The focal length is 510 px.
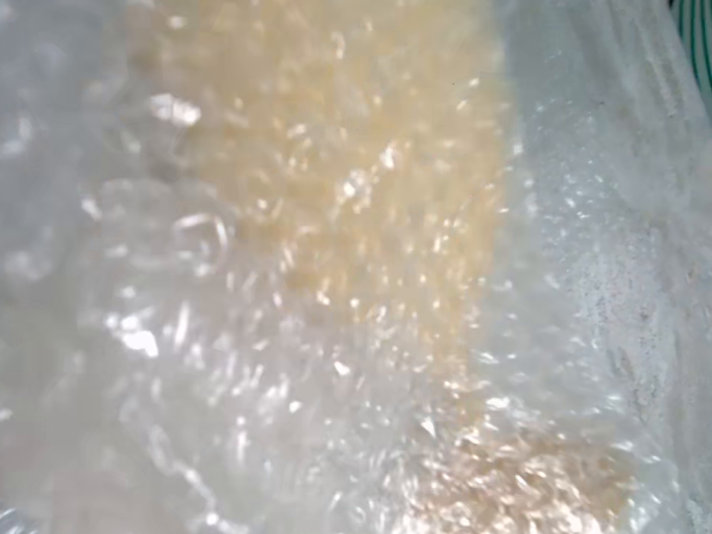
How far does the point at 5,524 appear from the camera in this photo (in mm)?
119

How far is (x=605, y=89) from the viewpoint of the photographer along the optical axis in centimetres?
31.5

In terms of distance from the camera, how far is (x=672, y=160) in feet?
1.15

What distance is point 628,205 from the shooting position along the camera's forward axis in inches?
12.34

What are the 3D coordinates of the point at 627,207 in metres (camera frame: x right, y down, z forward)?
(0.151, -0.029, 0.312)

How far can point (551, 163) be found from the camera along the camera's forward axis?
0.904 ft

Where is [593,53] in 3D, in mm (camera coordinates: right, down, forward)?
(128, -106, 313)

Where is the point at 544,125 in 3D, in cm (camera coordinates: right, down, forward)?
(9.2, -6.3, 27.7)

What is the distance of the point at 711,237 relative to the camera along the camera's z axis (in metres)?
0.37

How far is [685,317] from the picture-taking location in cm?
33.6

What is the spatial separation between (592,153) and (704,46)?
217 millimetres

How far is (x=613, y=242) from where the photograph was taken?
0.981ft

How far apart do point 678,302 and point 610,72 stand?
0.442ft

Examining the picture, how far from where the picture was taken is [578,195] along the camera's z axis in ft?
0.94
